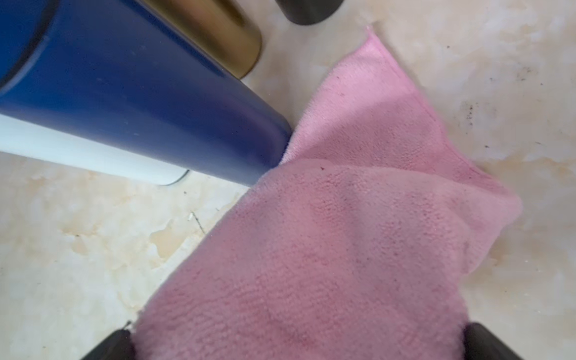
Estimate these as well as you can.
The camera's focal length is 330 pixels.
Input: Depth estimate for the spot at x=191, y=268, please.
A) 5.7 cm
B) 3.1 cm
C) 10.5 cm
Output: C) 10.5 cm
Input: Looking at this photo, would you say the spot at x=106, y=117 is nearer to the camera than the spot at x=538, y=242?
A) Yes
B) No
Output: A) Yes
Input: In this picture, how far from the camera is the spot at x=311, y=85?
A) 58.4 cm
B) 27.8 cm
Output: B) 27.8 cm
Input: Estimate the camera's range to the spot at x=21, y=13.
A) 6.7 cm
B) 9.5 cm
Output: B) 9.5 cm
Input: For this image, is the camera closer to the spot at x=428, y=101 or not, when compared with the spot at x=282, y=97?
A) Yes
B) No
Output: A) Yes
Input: Estimate the true distance between the spot at x=106, y=117 and the spot at x=282, y=97.
A) 28.9 cm
B) 6.1 cm
C) 17.2 cm
D) 10.2 cm
Output: C) 17.2 cm
